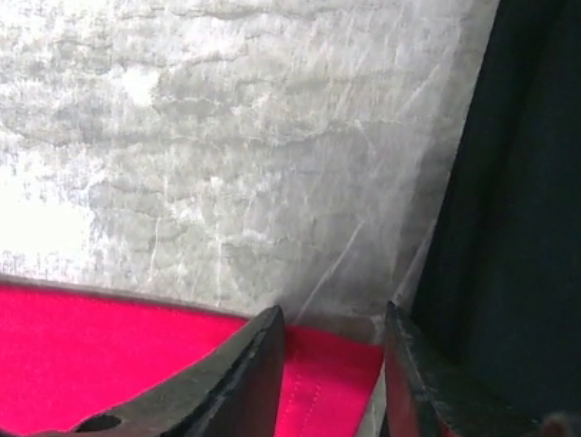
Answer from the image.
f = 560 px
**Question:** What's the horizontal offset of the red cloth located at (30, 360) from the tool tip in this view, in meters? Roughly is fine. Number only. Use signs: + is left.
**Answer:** +0.08

